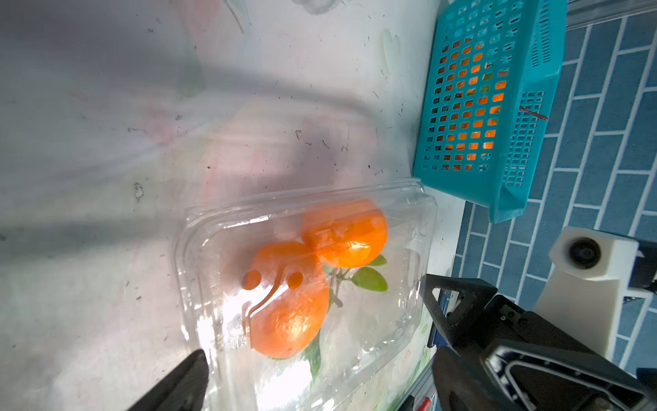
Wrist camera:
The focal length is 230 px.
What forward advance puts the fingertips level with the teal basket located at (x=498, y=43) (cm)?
21.1cm
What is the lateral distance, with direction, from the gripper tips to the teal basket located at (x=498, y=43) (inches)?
Right: 6.8in
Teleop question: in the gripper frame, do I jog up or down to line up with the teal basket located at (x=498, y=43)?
Up
